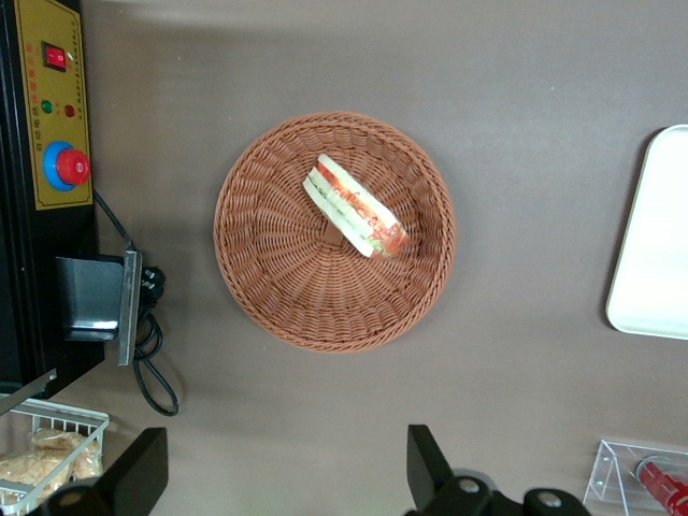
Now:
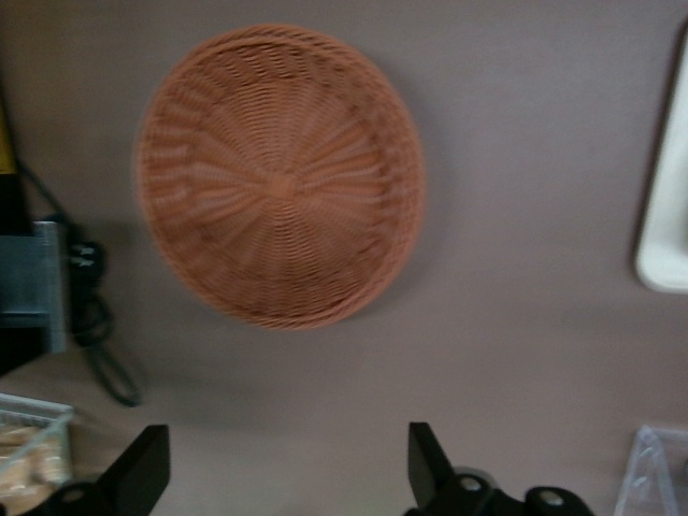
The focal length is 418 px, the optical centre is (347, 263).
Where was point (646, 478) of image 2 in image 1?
[602, 483]
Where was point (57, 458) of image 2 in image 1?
[94, 462]
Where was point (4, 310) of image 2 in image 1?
[71, 324]
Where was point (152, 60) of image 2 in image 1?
[230, 121]
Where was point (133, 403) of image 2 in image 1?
[172, 413]
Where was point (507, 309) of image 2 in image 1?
[506, 342]
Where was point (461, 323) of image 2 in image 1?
[469, 352]
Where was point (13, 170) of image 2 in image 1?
[91, 201]
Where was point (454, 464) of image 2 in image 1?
[452, 467]
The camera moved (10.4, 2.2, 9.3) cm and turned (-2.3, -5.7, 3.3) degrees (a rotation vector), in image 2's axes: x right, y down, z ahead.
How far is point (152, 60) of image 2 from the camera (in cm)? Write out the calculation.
Match in image 1: (230, 121)
Lens distortion: small
Without the rotation = (230, 121) rotated by (2.3, 5.7, -3.3) degrees = (264, 111)
Shift in x = 264 − 152 = 112 px
Pixels from centre = 264 − 347 = -83 px
Depth = (focal length × move right − pixels from centre × move ahead) ÷ shift = (418 × 10.4 − (-83) × 9.3) ÷ 112 = (4347.2 − (-771.9)) ÷ 112 = 5119.1 ÷ 112 = 45.7 cm
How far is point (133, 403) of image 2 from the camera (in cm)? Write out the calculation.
Match in image 1: (172, 413)
Lens distortion: small
Without the rotation = (172, 413) rotated by (2.3, 5.7, -3.3) degrees = (229, 398)
Shift in x = 229 − 133 = 96 px
Pixels from centre = 229 − 347 = -118 px
Depth = (focal length × move right − pixels from centre × move ahead) ÷ shift = (418 × 10.4 − (-118) × 9.3) ÷ 96 = (4347.2 − (-1097.4)) ÷ 96 = 5444.6 ÷ 96 = 56.7 cm
